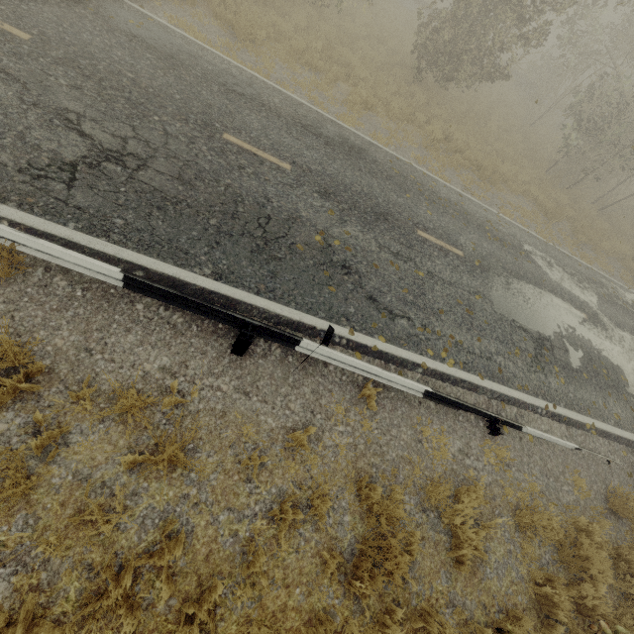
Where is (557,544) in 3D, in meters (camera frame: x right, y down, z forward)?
(4.10, 3.88, 5.41)

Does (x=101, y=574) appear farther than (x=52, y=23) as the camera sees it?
No

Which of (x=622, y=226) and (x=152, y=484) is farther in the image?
(x=622, y=226)

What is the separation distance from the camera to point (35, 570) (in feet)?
9.41

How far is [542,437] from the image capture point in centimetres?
654

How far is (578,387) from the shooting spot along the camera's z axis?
777 cm

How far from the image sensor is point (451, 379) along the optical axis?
617 cm

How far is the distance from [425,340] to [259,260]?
3561 millimetres

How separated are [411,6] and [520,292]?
27.6m

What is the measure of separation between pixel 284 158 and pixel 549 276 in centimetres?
902

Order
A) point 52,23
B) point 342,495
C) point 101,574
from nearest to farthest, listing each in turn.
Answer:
point 101,574 < point 342,495 < point 52,23

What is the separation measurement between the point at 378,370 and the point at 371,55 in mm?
14889

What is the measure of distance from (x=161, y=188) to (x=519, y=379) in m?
8.04

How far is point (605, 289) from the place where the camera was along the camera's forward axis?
1195cm

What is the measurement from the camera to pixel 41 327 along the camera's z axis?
377 cm

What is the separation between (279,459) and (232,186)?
481 centimetres

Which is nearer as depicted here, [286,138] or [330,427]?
[330,427]

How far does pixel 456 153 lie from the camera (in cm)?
1310

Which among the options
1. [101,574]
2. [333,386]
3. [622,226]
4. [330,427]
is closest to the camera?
[101,574]

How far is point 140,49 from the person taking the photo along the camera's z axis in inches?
271

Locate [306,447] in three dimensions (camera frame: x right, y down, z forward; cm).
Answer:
(-14, 173, 421)

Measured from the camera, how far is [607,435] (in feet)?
24.6

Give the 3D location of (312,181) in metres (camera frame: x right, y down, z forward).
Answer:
(-0.10, -3.04, 7.14)
